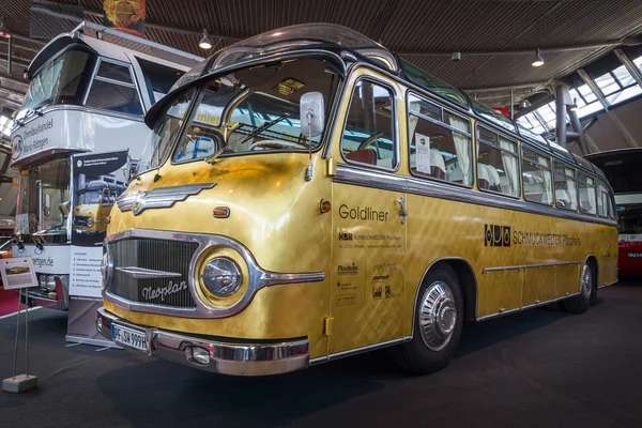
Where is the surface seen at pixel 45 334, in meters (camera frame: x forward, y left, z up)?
(6.57, 3.87, -1.69)

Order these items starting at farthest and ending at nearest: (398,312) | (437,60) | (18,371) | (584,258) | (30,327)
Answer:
(437,60), (584,258), (30,327), (18,371), (398,312)

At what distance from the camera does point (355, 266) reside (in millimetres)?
3514

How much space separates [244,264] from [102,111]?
15.9 ft

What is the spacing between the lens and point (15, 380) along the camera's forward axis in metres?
4.12

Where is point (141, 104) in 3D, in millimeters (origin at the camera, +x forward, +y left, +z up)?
(7234, 2775, 1698)

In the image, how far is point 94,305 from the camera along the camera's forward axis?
5809mm

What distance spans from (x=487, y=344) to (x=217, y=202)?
14.2 feet

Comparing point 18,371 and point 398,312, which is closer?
point 398,312

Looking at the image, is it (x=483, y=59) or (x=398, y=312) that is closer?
(x=398, y=312)

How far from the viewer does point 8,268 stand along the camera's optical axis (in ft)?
14.0

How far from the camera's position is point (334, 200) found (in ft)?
11.0

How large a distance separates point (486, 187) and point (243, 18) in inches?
403

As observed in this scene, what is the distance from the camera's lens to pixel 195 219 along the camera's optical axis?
3209 millimetres

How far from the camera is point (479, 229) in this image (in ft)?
16.8

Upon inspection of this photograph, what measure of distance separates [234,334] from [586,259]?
7.57m

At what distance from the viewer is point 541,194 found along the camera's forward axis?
6.75m

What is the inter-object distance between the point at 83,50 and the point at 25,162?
1.93m

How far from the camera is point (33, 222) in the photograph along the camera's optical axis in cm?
717

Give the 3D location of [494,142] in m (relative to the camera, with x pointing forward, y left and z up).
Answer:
(5.64, -2.10, 0.86)

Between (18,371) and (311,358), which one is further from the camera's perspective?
(18,371)

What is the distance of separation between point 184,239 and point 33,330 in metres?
5.16

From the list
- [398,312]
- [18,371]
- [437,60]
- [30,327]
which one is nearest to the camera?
[398,312]
